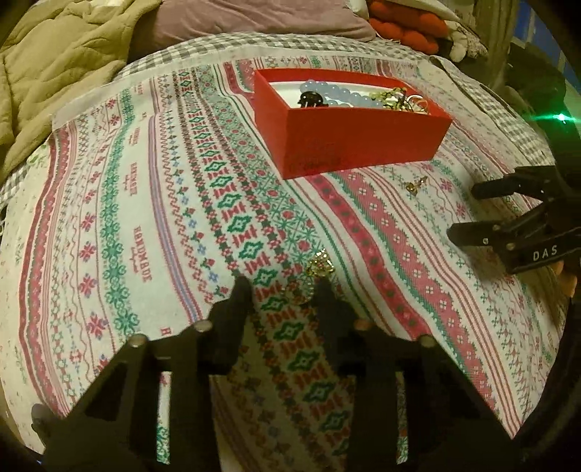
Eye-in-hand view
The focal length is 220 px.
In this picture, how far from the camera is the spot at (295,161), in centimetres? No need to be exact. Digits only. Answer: 15
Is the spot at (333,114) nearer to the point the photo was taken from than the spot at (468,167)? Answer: Yes.
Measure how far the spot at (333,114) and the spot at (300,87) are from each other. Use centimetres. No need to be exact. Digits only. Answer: 7
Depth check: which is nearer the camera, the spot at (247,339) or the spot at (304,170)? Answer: spot at (247,339)
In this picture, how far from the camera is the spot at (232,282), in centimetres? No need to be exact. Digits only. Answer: 12
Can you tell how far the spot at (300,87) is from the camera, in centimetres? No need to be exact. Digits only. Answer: 17
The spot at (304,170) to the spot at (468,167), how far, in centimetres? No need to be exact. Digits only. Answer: 22
